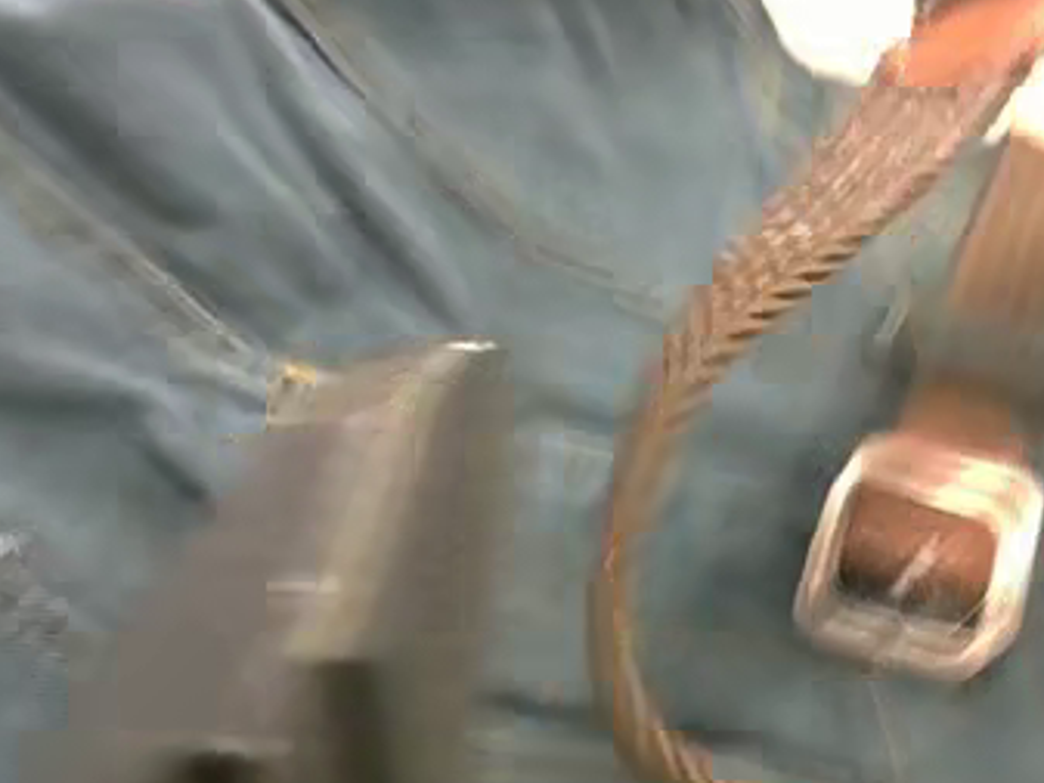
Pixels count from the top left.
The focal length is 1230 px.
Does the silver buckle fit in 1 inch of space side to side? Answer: no
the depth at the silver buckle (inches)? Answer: 10.2 inches
